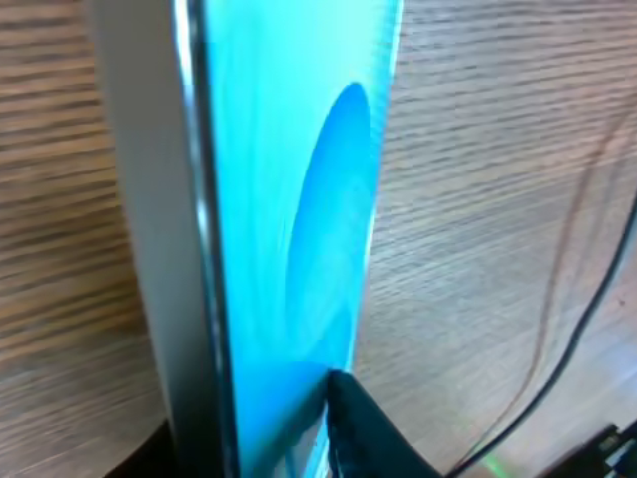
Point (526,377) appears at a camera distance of 25 cm.
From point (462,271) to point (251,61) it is 11 cm.
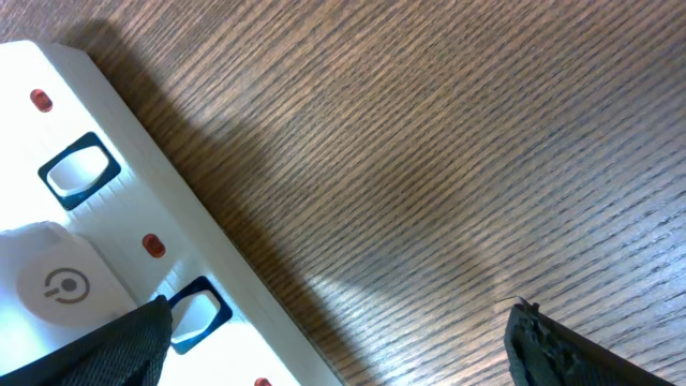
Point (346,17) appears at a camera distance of 10 cm.
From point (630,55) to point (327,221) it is 9 cm.
